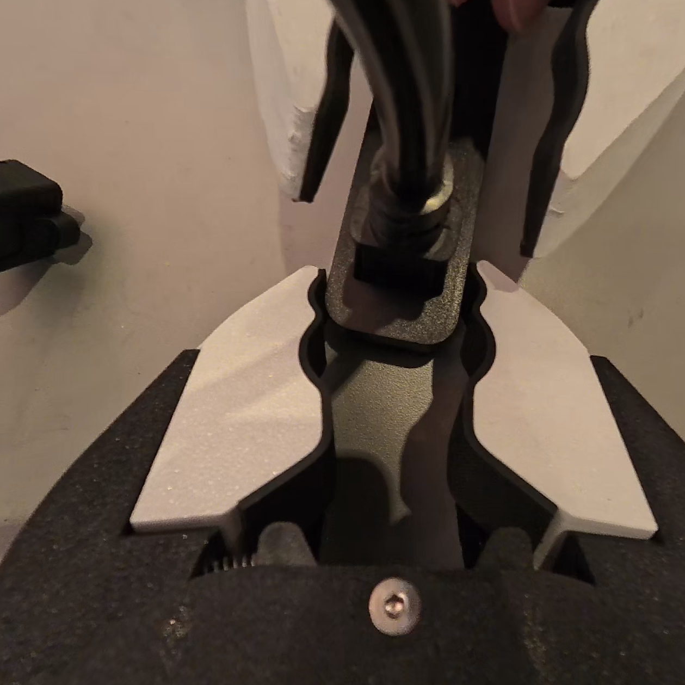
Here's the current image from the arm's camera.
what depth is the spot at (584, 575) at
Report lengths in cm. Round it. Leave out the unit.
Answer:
6
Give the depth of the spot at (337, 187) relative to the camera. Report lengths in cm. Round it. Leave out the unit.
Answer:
15
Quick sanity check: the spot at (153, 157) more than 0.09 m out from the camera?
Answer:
Yep.
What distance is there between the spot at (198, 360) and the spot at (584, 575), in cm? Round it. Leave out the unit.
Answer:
8
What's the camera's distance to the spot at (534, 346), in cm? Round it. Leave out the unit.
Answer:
9
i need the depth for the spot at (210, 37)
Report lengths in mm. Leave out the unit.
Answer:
166
